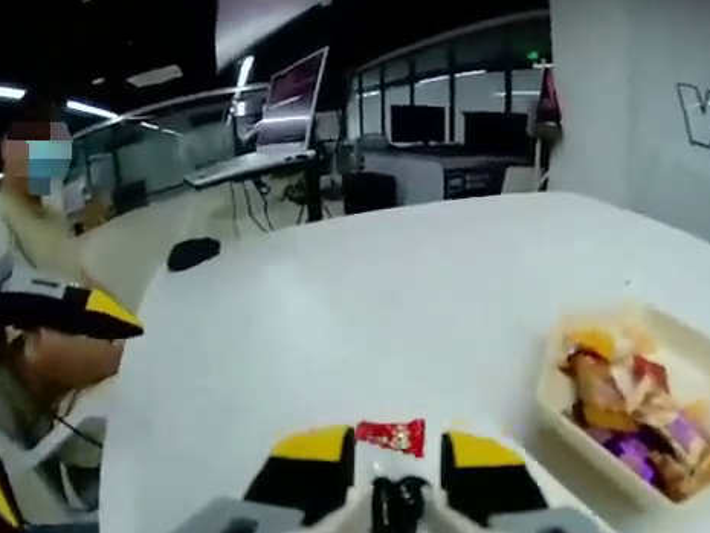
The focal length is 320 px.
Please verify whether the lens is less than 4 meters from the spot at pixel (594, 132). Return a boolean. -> true
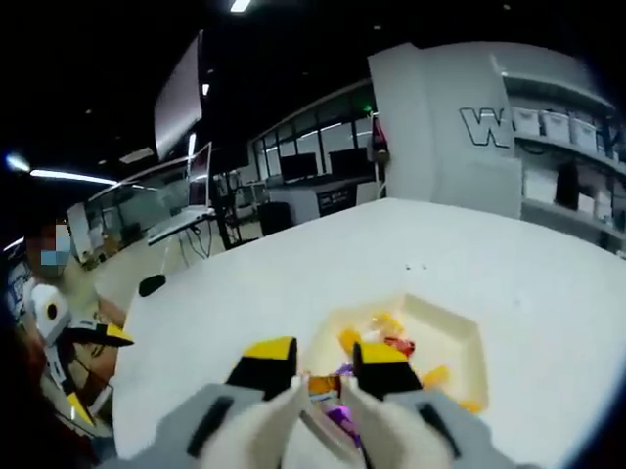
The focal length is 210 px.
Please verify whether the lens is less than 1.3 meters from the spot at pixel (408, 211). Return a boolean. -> true
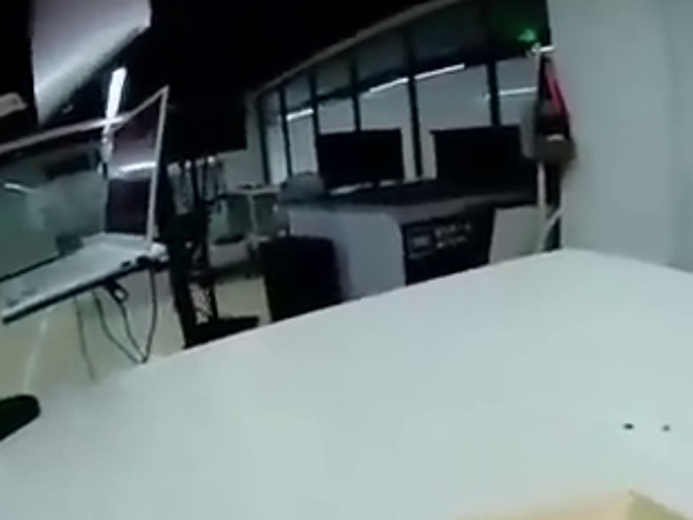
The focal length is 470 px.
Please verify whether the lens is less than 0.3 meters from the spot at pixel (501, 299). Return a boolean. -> false
